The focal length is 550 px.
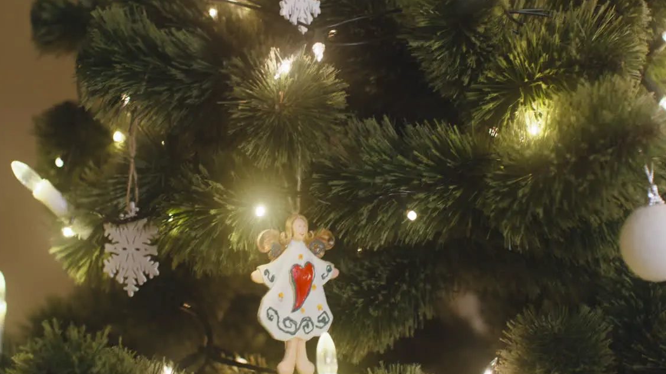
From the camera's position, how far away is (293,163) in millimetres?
447

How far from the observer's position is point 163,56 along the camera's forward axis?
47 centimetres

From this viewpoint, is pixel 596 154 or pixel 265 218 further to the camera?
pixel 265 218

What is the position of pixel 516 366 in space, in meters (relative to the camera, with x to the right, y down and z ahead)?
(0.15, 0.15, 0.47)

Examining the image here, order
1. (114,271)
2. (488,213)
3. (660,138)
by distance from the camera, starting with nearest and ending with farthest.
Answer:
(660,138), (488,213), (114,271)

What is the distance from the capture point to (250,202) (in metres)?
0.49

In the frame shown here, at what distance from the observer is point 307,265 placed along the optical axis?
48 cm

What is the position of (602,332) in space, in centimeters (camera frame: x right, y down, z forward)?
(22, 12, 45)

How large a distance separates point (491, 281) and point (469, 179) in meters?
0.14

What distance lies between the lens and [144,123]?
0.52 metres

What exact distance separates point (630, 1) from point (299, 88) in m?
0.30

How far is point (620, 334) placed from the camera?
1.56 feet

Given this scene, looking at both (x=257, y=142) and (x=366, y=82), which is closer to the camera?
(x=257, y=142)

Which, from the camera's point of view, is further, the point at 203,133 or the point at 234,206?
the point at 203,133

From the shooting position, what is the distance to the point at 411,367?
458mm

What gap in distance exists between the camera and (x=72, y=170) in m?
0.69

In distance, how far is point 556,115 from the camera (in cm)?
39

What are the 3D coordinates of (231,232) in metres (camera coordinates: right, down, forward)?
(-0.09, 0.04, 0.49)

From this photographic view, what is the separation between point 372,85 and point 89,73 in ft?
0.93

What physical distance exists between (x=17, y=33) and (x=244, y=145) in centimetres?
71

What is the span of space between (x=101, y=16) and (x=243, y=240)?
234 mm

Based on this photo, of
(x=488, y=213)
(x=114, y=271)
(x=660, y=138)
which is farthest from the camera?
(x=114, y=271)

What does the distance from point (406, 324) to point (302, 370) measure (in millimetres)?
103
